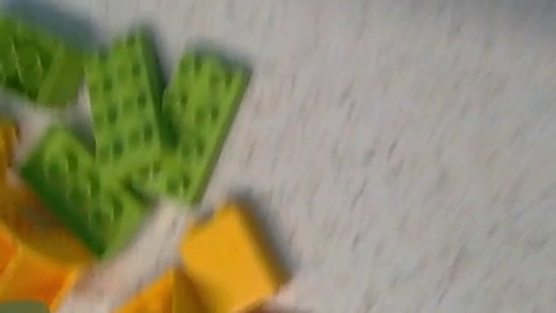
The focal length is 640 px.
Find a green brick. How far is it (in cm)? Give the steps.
Location: (17, 55)
Edge pixels: (3, 90), (32, 24)
Apparent size = √((32 - 3)² + (90 - 24)²) = 72 px
Real size ≈ 3.3 cm
Depth = focal length × real size / apparent size = 640 × 3.3 / 72 = 29.3 cm
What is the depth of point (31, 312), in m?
0.088
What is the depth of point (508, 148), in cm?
24.9
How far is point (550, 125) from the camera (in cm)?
24.6
